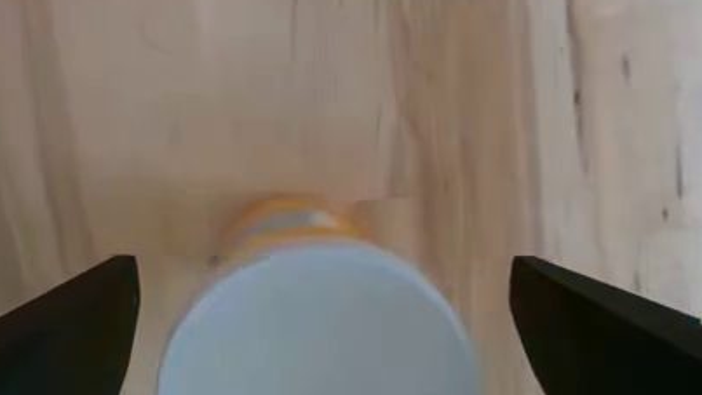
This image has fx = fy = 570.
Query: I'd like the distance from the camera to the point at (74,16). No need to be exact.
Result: about 12cm
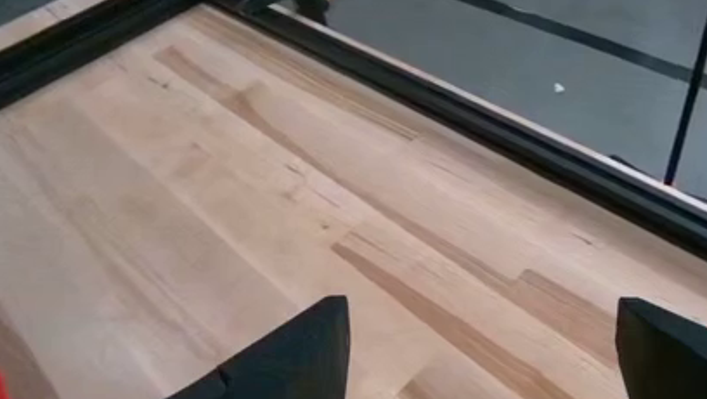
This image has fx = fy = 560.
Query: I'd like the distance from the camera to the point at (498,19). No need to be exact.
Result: about 224cm
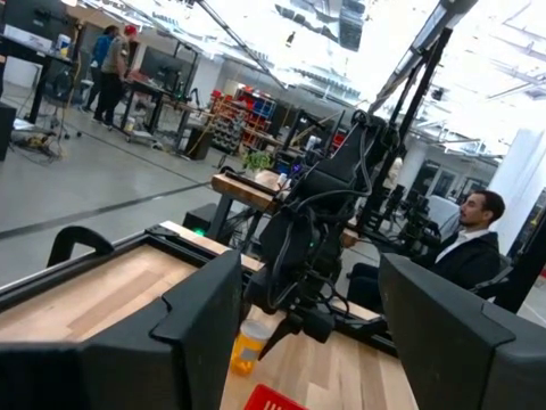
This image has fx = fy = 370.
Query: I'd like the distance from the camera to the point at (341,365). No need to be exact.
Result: about 64cm
